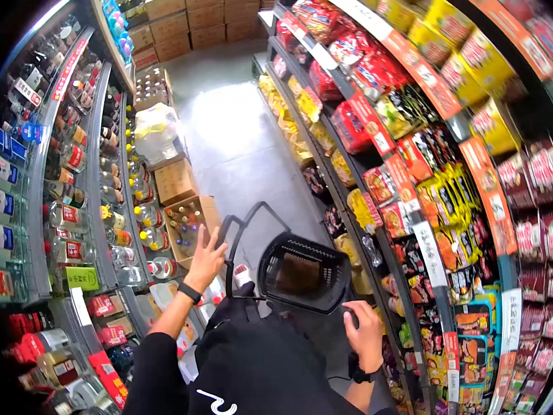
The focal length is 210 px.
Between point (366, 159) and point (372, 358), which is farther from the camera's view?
point (366, 159)

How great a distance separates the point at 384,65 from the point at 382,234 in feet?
2.278

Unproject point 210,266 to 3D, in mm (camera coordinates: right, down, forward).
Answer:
(-171, 150, 513)

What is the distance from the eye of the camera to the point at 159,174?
1.202 meters

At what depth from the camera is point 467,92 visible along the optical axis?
291 millimetres

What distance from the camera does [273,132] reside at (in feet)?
5.177

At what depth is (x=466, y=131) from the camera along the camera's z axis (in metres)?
0.362

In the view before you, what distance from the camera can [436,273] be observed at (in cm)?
56.4

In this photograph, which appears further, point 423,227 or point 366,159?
point 366,159

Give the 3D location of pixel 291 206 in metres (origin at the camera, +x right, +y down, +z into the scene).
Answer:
(0.110, -0.010, 1.554)

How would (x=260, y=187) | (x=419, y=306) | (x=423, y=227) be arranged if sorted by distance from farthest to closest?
(x=260, y=187) > (x=419, y=306) > (x=423, y=227)

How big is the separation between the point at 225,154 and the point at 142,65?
1758 millimetres

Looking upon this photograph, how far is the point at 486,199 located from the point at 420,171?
0.264m

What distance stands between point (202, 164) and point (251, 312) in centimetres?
126.3

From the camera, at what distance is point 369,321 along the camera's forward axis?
1.233ft

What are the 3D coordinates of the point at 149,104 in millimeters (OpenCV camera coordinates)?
(-836, -671, 1088)

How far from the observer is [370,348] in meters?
0.344

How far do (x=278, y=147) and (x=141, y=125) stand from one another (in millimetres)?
1004

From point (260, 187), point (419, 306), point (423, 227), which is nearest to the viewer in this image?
point (423, 227)

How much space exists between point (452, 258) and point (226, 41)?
9.390ft

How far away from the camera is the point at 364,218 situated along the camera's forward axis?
900 millimetres

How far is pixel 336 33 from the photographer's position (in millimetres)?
657
